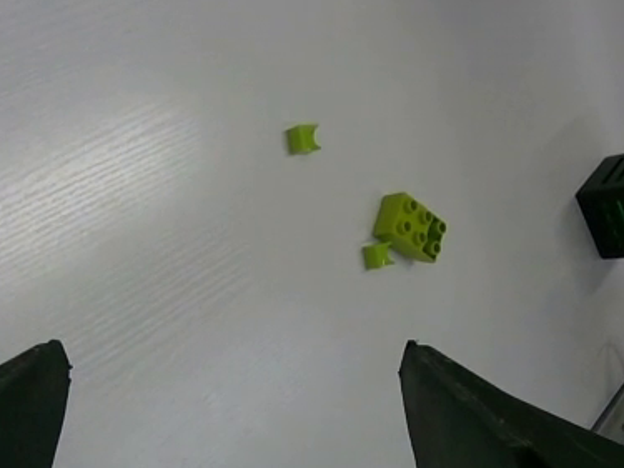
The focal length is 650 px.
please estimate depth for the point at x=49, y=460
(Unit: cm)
13.2
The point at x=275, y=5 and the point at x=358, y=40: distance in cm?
7.1
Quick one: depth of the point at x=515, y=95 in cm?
57.7
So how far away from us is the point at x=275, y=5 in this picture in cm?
42.0
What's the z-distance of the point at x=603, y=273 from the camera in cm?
64.6
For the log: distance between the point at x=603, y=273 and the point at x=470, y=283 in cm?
20.3
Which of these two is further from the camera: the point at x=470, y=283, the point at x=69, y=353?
point at x=470, y=283
